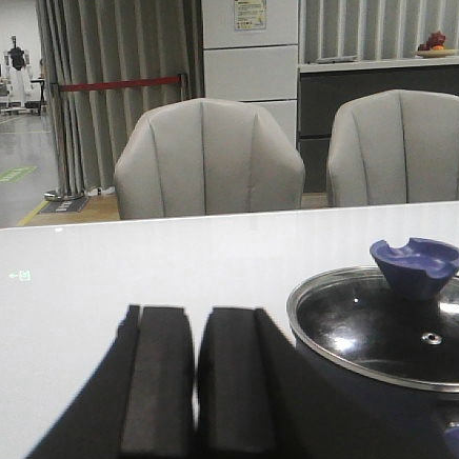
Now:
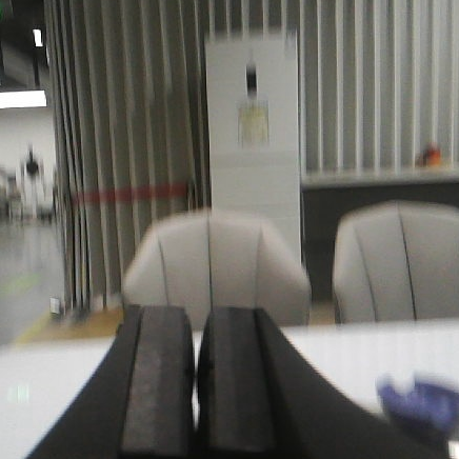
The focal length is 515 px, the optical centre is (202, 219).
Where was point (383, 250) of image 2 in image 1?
[380, 135]
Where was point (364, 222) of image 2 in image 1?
[363, 106]
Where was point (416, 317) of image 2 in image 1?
[408, 198]
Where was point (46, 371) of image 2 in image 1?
[41, 247]
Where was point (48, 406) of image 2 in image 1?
[44, 278]
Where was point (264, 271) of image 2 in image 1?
[259, 156]
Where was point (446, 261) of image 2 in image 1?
[443, 146]
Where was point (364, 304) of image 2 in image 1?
[358, 186]
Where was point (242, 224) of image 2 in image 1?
[237, 109]
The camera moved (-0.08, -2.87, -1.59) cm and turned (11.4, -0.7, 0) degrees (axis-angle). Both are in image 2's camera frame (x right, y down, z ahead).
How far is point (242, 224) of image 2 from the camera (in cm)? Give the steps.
Same point in image 1: (237, 109)
Lens distortion: small
Without the rotation = (237, 109) rotated by (-11.4, 0.7, 0) degrees = (243, 213)
Disparity in y = 213 - 224 = -11 px
Pixels from centre = 213 - 219 = -6 px
Depth = (focal length * move down - pixels from centre * move ahead) / disparity = (515 * (-2.87) - (-6) * (-1.59)) / (-11) = (-1478.05 - 9.54) / (-11) = -1487.59 / (-11) = 135.2 cm
